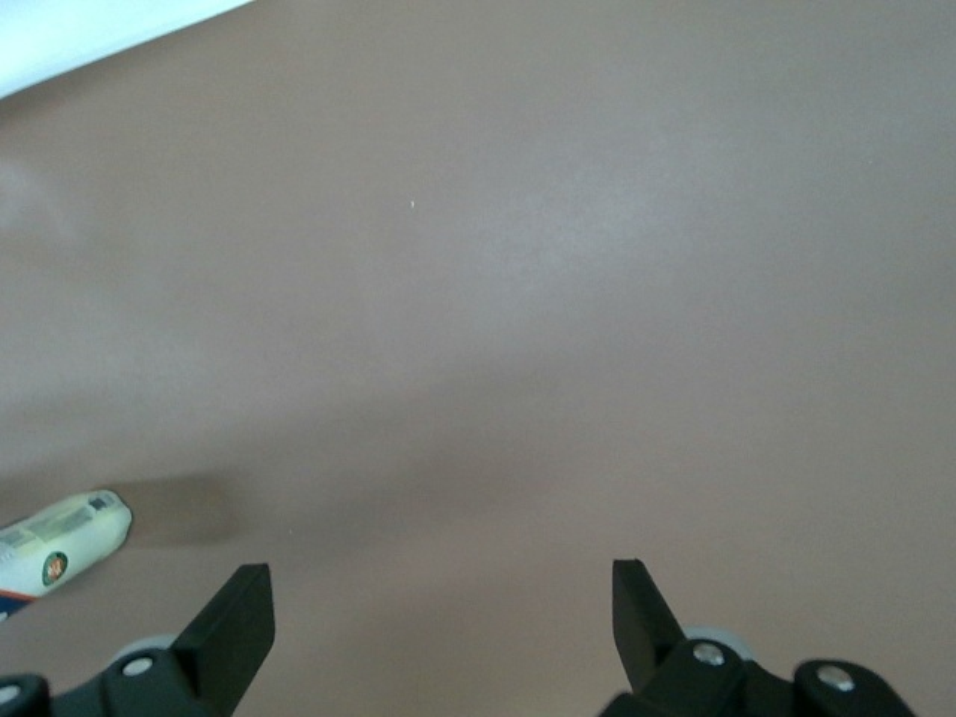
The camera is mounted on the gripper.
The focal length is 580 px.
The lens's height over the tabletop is 59.4 cm.
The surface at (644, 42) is 0.0 cm above the tabletop.
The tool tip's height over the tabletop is 43.7 cm.
